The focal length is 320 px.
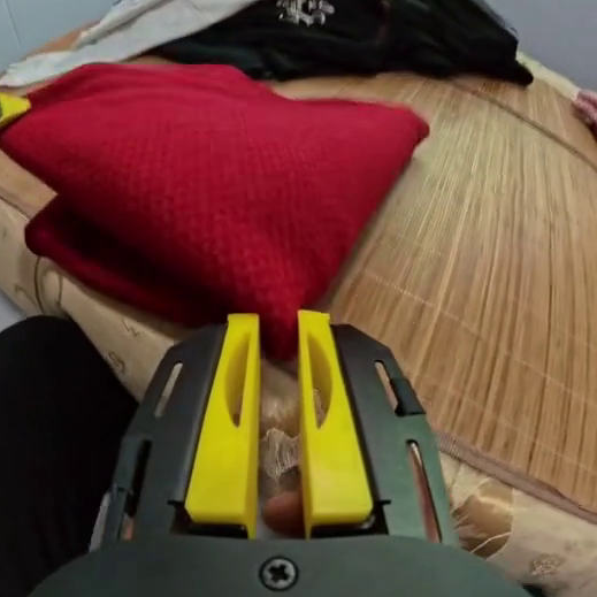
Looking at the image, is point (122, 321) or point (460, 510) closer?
point (460, 510)

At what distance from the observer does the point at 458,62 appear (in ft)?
2.019

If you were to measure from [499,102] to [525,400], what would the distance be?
0.704 metres

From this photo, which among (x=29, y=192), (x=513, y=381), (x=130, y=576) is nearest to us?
(x=130, y=576)

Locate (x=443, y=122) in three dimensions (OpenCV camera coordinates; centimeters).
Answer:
(25.8, -31.4, 49.8)

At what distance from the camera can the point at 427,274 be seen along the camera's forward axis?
311mm

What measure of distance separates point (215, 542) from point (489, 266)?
0.374 m

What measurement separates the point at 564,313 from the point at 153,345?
442mm

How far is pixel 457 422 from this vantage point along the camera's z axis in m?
0.232

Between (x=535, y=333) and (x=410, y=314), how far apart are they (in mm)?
152

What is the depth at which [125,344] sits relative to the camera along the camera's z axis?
0.263m

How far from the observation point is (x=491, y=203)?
39.0 centimetres

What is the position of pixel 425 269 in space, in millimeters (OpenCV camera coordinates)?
(129, -31, 315)

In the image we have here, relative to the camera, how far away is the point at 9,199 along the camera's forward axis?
1.082 feet

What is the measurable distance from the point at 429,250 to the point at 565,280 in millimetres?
205

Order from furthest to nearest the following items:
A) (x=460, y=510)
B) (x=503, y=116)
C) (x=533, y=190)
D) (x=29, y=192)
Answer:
(x=503, y=116) → (x=533, y=190) → (x=29, y=192) → (x=460, y=510)

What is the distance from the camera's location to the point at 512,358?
0.270 m

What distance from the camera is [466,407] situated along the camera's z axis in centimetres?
24.0

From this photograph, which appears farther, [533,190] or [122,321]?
[533,190]

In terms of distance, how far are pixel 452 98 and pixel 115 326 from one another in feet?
2.386

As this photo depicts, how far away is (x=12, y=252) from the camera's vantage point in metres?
0.318

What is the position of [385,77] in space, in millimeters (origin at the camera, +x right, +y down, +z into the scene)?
(185, -462, 577)

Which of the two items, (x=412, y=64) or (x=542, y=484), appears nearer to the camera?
(x=542, y=484)
